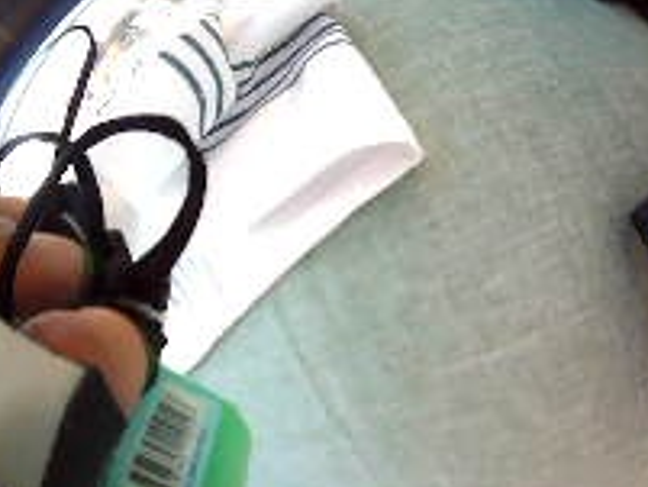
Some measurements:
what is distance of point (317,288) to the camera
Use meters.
Around 0.121 m
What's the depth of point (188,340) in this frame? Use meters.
Around 0.165 m
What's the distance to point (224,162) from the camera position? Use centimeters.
Around 13.7 cm
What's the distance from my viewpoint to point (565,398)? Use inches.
Around 2.5 in
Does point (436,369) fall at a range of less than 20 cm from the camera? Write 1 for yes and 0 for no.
1
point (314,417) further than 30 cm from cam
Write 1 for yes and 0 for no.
0
